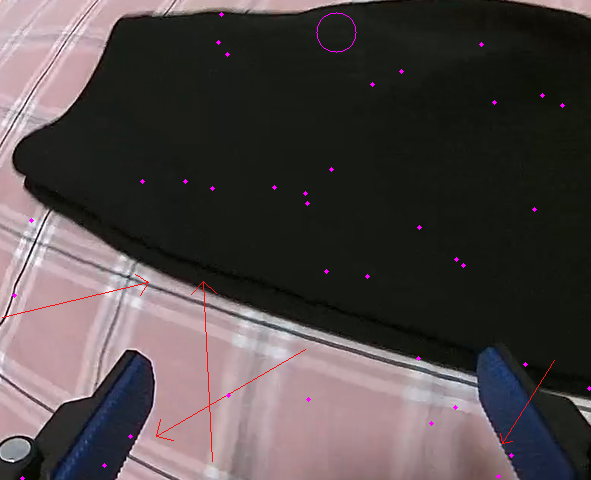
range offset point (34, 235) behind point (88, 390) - 2.2 inches
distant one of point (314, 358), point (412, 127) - point (412, 127)
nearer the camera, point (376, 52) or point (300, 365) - point (300, 365)
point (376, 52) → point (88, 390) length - 10.8 inches
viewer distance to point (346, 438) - 8.1 inches
